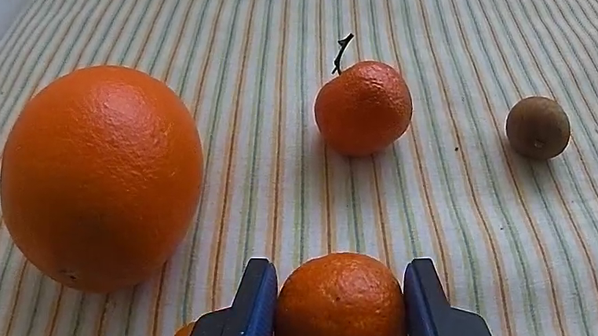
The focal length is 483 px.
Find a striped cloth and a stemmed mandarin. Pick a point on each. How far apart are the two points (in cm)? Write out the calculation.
Striped cloth: pixel (429, 3), depth: about 25.9 cm
Stemmed mandarin: pixel (363, 108), depth: about 16.8 cm
Offset in the image plane: about 7.9 cm
Depth offset = 25.9 - 16.8 = 9.1 cm
Total distance = sqrt(offset in the image plane^2 + depth offset^2) = sqrt(7.9^2 + 9.1^2) = 12.1 cm
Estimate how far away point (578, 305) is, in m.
0.143
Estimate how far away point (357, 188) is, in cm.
17.6
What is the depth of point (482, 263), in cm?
15.3
